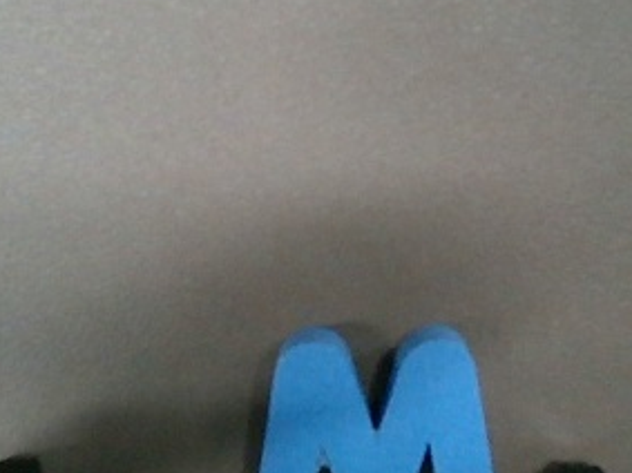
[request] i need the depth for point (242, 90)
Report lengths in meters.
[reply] Roughly 0.131 m.
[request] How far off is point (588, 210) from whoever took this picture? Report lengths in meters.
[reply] Roughly 0.134 m.
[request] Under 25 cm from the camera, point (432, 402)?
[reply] Yes.
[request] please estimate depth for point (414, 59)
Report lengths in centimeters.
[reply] Roughly 12.9 cm.
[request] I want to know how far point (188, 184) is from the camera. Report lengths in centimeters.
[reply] Roughly 13.5 cm.
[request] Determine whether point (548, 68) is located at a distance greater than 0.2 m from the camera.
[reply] No.
